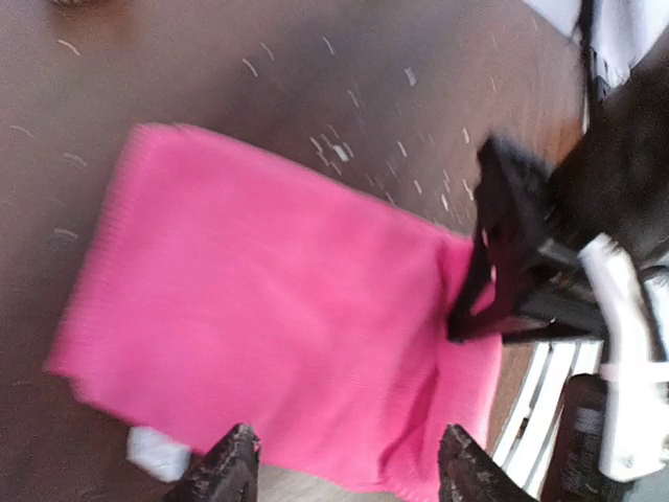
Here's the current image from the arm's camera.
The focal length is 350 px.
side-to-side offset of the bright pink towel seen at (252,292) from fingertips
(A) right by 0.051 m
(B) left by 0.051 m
B
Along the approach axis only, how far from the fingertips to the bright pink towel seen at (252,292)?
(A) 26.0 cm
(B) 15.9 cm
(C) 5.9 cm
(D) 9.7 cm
D
